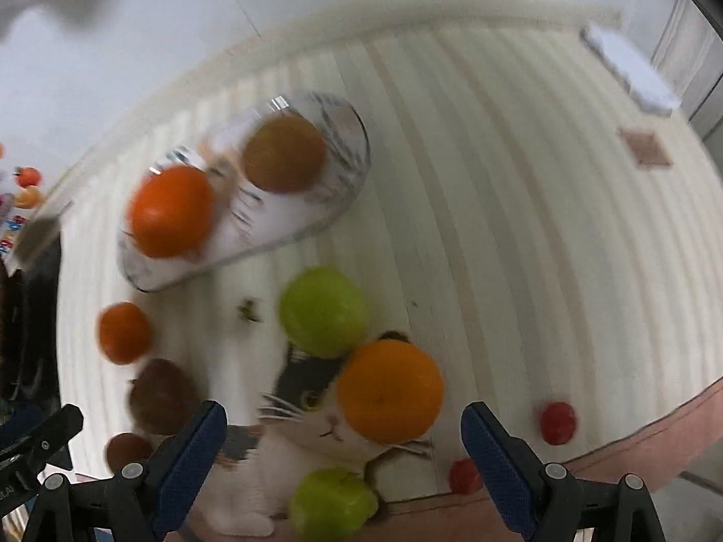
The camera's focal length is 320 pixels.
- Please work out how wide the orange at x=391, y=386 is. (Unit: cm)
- 6.2 centimeters.
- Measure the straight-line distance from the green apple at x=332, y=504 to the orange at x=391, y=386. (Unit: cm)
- 8.6 centimeters.
